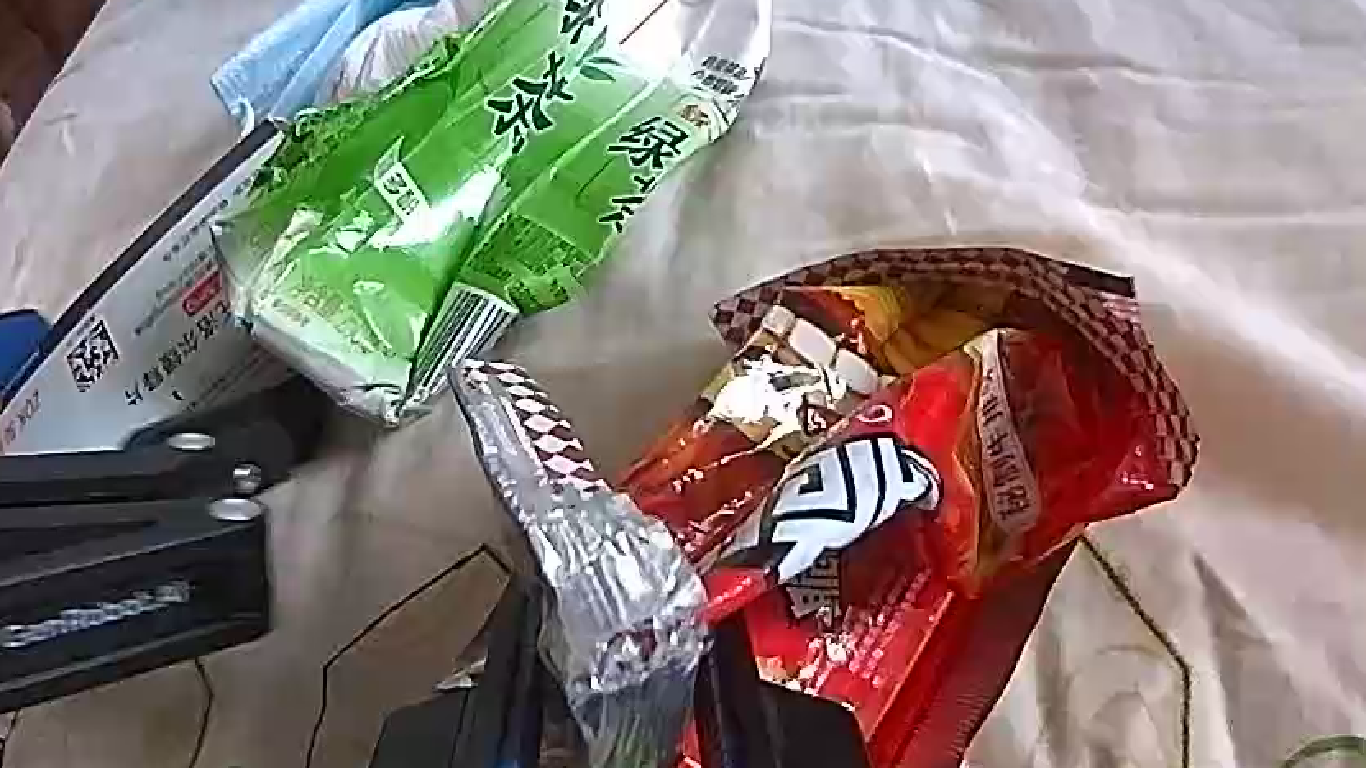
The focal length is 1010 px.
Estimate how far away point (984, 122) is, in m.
0.18
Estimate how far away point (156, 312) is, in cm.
19.8
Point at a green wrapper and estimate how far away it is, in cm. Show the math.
Location: (419, 215)
Edges: (427, 54), (605, 251)
Span in the image = sqrt((605 - 427)^2 + (251 - 54)^2) = 266 px
Physical span: about 4.8 cm
Distance from the camera = focal length * physical span / span in the image = 1010 * 4.8 / 266 = 18.2 cm
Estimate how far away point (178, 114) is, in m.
0.29
